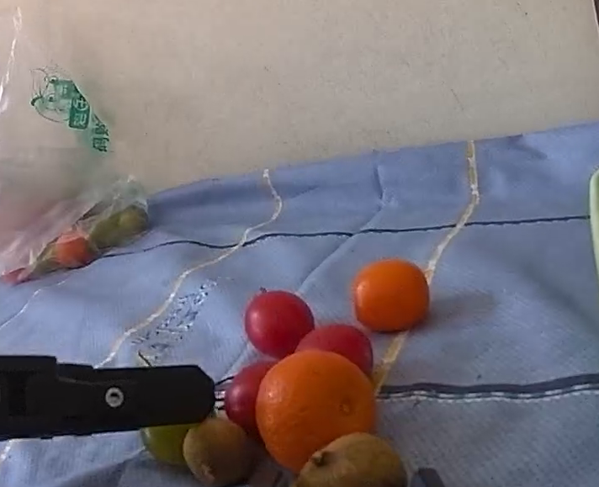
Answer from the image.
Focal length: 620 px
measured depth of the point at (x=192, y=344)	30.5 cm
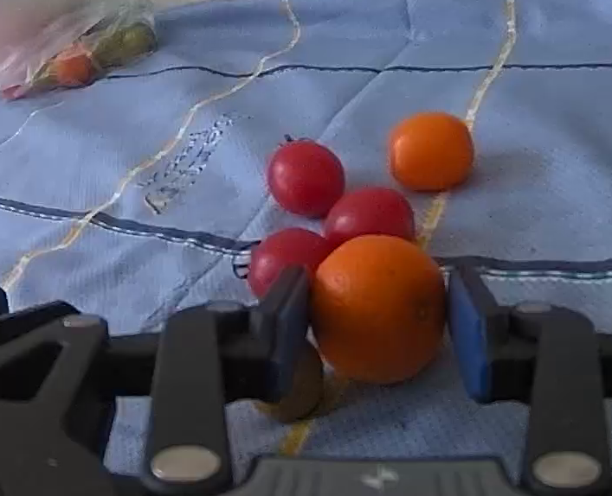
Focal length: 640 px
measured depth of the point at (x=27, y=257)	27.6 cm
